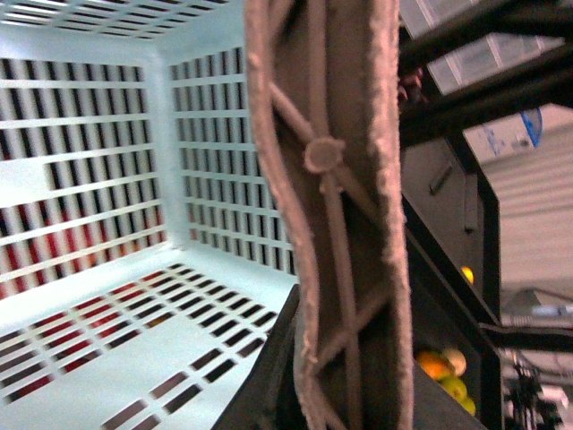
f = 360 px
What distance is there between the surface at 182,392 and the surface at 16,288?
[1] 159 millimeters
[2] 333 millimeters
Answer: 1
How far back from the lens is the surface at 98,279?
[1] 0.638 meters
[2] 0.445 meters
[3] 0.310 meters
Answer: 3
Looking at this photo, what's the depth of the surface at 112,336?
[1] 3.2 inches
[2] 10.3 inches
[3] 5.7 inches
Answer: 2
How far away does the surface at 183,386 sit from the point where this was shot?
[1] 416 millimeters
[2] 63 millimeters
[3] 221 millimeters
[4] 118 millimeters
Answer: 3
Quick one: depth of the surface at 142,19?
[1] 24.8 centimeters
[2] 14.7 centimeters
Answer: 1
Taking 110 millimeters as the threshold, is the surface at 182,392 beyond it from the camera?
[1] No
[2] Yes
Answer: 2
